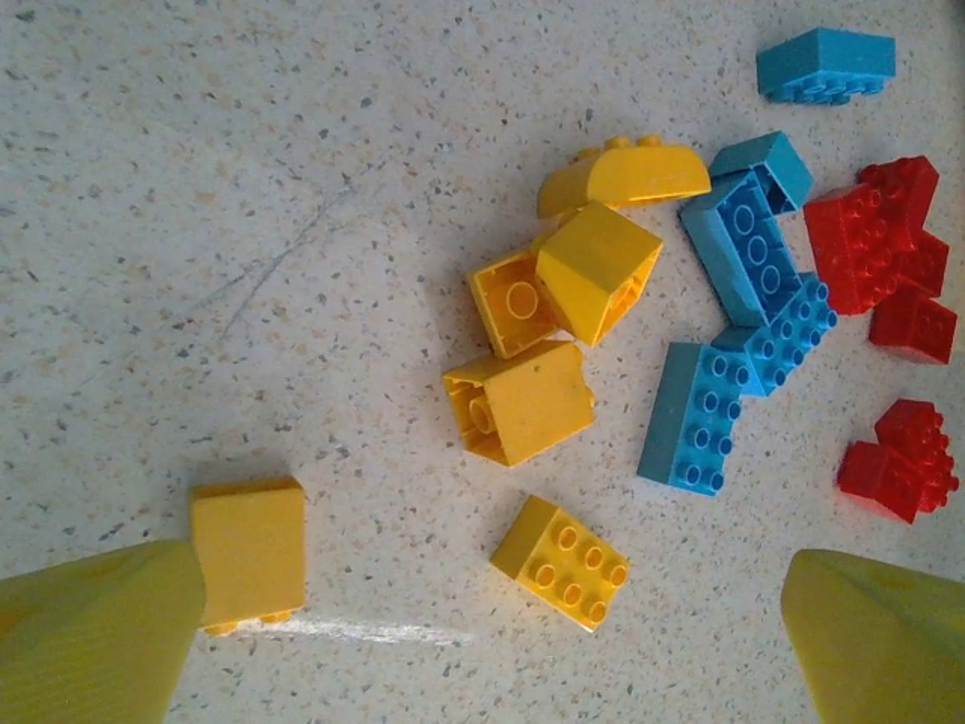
Q1. vertical offset, wrist-cam image, gripper line to the studded yellow brick near 624,172
Measure in mm. Count up as positive.
A1. 38

Q2. The studded yellow brick near 624,172: still ahead of the fingertips after they advance 60 mm in the direction they face?
A2. yep

Q3. how far till the fingertips are even with the yellow lego near 551,554
Measure in mm.
A3. 96

